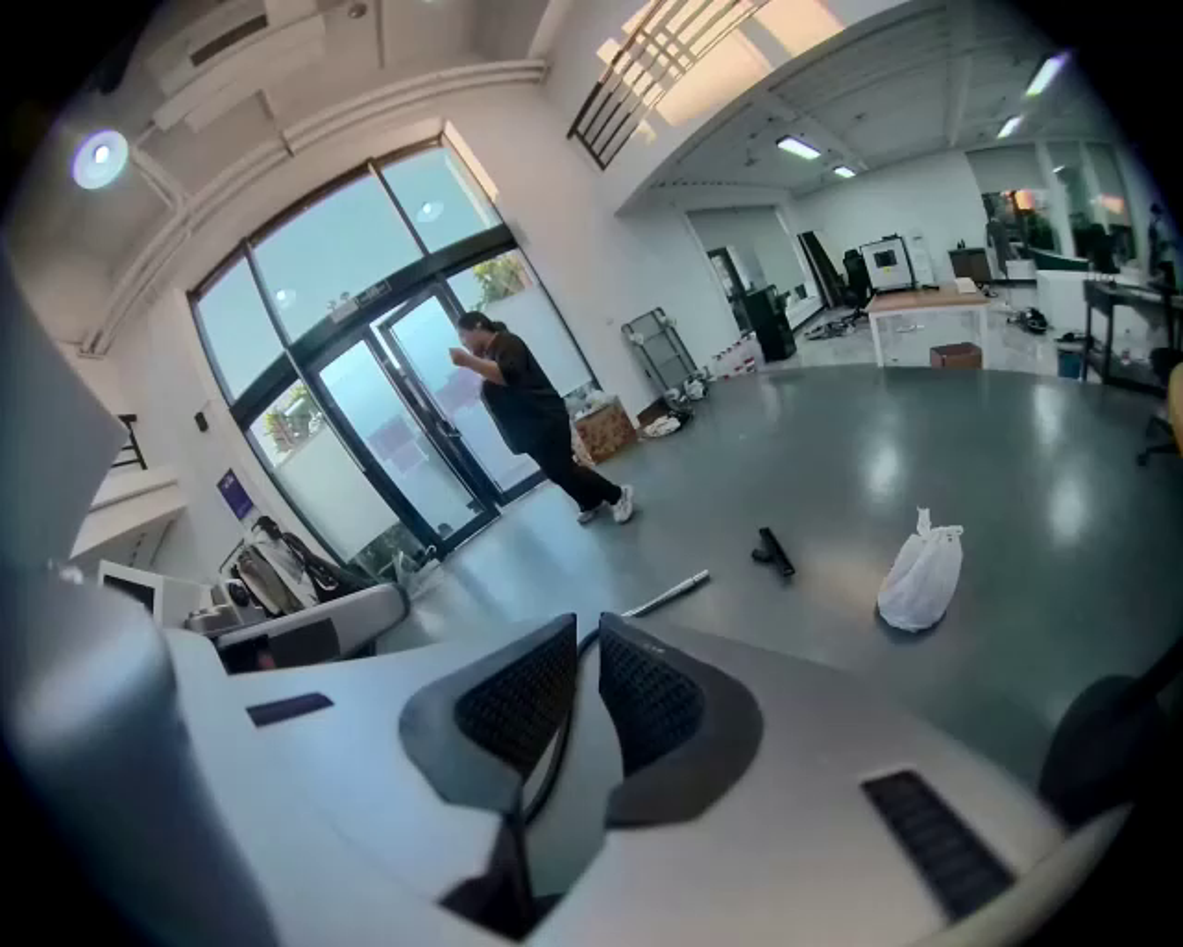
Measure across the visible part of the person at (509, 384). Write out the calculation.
True size ≈ 146.9 cm
Edge pixels: (460, 317), (598, 507)
Size in the image = √((598 − 460)² + (507 − 317)²) = 235 px
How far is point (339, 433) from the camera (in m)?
2.101
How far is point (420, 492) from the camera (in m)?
2.553
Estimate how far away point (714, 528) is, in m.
1.292
